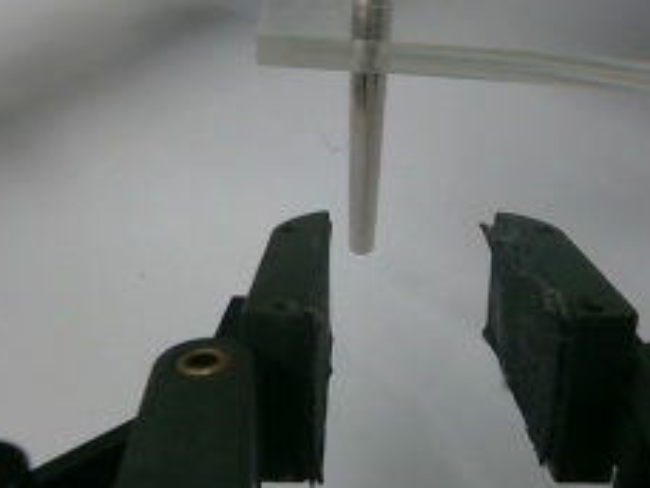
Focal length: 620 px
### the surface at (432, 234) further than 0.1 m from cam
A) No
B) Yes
B

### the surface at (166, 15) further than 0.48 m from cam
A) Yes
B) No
B

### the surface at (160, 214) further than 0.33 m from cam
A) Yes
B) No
B

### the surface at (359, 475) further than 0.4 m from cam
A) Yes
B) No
B

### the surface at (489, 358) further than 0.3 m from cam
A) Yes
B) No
B

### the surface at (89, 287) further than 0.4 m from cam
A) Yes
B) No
B

